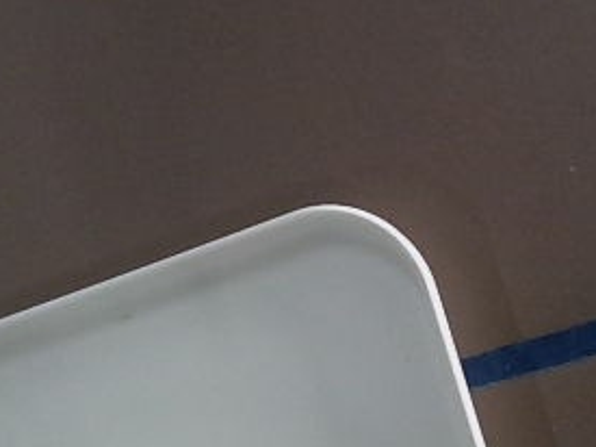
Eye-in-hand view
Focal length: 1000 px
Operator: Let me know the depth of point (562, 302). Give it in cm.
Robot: 28.6 centimetres
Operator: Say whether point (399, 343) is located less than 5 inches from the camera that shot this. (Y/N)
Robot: N
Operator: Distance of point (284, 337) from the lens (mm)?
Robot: 319 millimetres
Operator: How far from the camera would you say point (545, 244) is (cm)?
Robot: 28.9 centimetres
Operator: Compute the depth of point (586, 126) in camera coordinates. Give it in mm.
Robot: 285 millimetres
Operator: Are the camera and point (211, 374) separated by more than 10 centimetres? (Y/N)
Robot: Y
